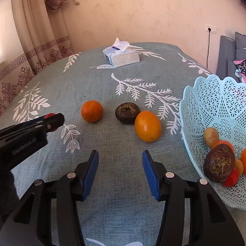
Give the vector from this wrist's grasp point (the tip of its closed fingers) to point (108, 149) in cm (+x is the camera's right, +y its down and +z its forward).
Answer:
(-1.8, 0.0, 3.4)

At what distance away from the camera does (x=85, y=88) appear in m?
0.286

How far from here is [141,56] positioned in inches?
14.74

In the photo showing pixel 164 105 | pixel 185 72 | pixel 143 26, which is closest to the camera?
pixel 164 105

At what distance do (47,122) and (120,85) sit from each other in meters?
0.191

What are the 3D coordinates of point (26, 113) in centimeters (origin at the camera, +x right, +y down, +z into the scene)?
(-29.8, -3.2, 26.9)

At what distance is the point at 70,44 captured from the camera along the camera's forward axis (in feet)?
2.847

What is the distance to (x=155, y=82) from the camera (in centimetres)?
25.8

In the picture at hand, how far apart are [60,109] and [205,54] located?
1510mm

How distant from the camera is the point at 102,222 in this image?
0.095 m

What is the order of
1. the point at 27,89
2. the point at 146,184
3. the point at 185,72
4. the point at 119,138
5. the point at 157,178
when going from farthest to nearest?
the point at 27,89 > the point at 185,72 > the point at 119,138 > the point at 146,184 > the point at 157,178

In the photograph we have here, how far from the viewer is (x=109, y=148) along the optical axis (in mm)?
164

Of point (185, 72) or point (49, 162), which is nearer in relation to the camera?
point (49, 162)

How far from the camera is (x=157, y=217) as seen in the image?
92mm

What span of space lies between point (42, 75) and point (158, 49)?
0.567 metres

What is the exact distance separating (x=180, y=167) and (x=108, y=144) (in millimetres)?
106

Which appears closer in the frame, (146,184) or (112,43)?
(146,184)

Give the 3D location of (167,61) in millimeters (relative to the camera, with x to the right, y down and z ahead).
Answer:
(151, -205, 332)

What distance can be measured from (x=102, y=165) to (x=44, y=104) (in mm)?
257

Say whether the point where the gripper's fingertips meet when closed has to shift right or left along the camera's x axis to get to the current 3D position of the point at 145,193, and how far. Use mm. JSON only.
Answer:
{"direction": "right", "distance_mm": 30}

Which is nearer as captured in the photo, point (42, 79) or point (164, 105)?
point (164, 105)

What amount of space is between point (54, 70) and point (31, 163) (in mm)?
474

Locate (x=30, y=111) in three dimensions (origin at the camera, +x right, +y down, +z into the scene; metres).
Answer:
(-0.281, -0.037, 0.270)

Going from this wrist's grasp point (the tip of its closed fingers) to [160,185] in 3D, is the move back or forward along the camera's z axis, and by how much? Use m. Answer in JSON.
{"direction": "back", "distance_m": 0.059}

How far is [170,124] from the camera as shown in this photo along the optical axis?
0.579ft

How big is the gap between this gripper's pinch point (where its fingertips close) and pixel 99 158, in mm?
41

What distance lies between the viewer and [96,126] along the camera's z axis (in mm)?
195
